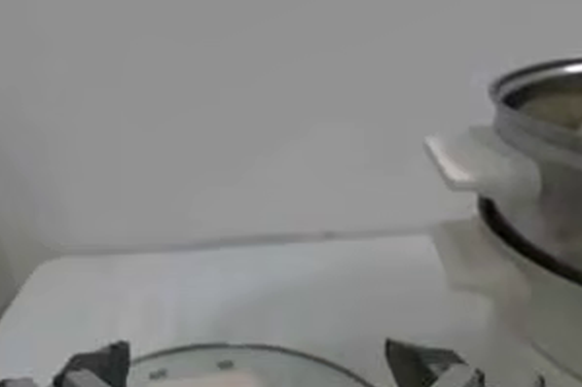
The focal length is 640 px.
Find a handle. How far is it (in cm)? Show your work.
Pixel: (485, 168)
Opposite edges: (435, 164), (536, 164)
Span in pixels = 536 - 435 = 101 px
Real span ≈ 5.1 cm
Distance from the camera = focal length · real span / span in pixels = 640 · 5.1 / 101 = 32.3 cm
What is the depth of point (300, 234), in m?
0.740
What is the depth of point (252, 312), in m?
0.595
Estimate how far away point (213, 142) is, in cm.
70.8
